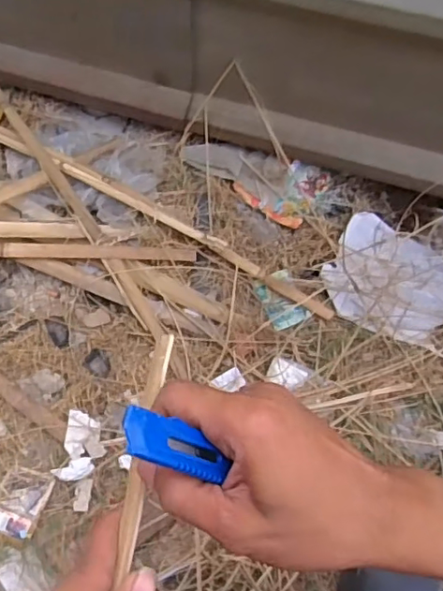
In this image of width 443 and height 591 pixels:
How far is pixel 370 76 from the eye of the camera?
3.126ft

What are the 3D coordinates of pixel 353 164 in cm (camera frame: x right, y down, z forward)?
(21.2, -21.0, 97.9)

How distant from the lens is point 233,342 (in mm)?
871

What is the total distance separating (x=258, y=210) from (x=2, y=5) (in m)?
0.543

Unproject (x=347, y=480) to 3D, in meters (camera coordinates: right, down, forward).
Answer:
(0.057, 0.087, 0.261)

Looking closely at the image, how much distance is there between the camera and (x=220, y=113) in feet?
3.179

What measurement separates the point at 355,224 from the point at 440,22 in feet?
1.056

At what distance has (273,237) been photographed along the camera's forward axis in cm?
98.4

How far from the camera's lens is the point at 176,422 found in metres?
0.258

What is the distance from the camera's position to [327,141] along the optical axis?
97.0 cm

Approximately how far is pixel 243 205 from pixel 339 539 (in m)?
0.800

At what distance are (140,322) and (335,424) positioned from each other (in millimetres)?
336

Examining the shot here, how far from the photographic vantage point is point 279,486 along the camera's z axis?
9.81 inches

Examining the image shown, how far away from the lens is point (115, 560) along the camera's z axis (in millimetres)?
277

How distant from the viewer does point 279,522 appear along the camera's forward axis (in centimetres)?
25.0

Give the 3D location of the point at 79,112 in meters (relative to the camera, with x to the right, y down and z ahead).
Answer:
(-0.273, -0.337, 1.068)
